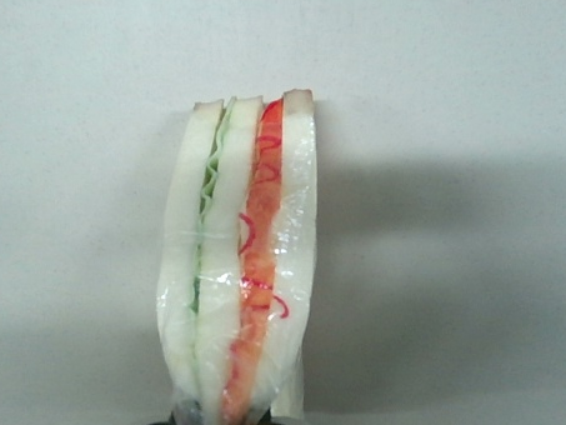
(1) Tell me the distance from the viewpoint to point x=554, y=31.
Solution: about 19.8cm
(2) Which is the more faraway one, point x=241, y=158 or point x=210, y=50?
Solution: point x=210, y=50
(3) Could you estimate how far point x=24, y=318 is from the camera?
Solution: about 22.9cm
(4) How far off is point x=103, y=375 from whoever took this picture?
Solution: about 23.6cm
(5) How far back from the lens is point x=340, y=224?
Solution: about 21.7cm
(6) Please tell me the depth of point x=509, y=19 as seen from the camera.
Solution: about 19.7cm
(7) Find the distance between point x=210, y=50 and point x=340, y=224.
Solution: about 9.2cm
